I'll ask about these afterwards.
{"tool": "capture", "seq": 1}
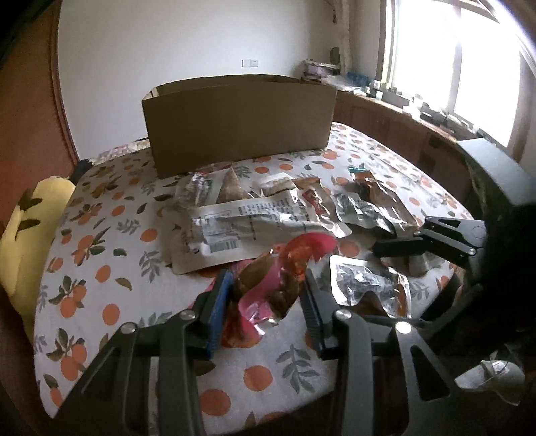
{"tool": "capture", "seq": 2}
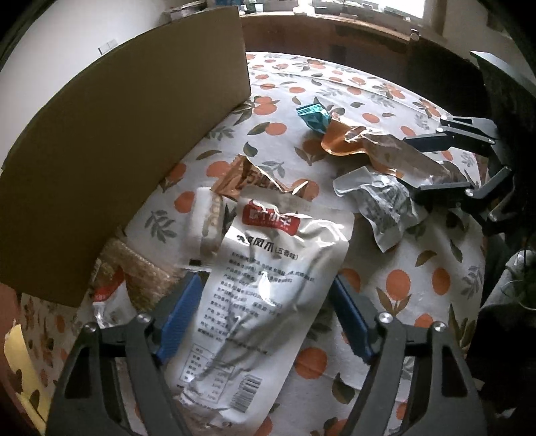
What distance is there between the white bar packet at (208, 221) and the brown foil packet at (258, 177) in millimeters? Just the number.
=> 51
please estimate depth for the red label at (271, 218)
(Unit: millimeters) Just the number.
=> 129
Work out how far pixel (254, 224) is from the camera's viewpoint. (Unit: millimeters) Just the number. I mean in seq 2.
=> 129
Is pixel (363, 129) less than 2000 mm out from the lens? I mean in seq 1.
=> Yes.
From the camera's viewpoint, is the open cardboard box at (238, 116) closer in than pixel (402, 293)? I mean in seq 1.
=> No.
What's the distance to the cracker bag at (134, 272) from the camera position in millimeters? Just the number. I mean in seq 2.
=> 131
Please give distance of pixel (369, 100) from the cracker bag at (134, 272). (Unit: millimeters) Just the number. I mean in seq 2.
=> 341
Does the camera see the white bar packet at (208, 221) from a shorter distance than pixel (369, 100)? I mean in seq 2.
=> Yes.
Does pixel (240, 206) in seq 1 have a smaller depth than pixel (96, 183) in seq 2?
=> No.
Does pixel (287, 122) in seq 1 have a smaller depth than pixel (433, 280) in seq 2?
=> No.
